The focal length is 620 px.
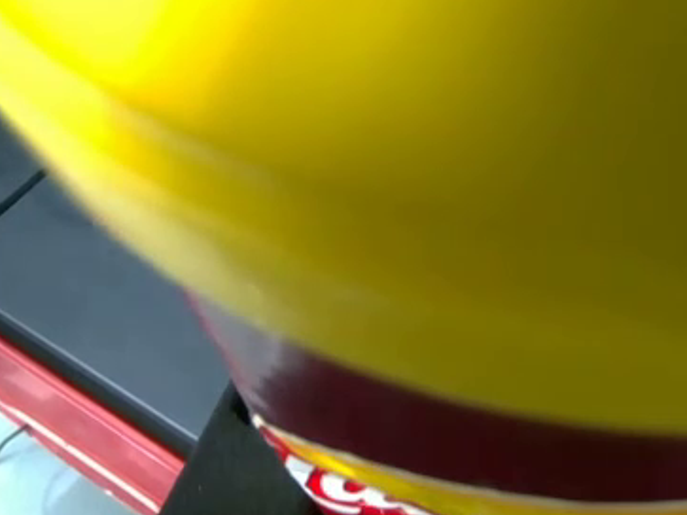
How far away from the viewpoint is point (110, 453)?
0.912 feet

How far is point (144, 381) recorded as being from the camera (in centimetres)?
27.7

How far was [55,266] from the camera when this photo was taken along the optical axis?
0.313 m

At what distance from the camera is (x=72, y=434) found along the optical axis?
0.951ft

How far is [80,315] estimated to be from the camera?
0.973ft

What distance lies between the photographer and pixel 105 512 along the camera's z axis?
113.4 cm

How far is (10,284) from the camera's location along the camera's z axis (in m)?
0.308

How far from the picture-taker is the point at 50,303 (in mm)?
301

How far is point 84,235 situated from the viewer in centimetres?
32.3
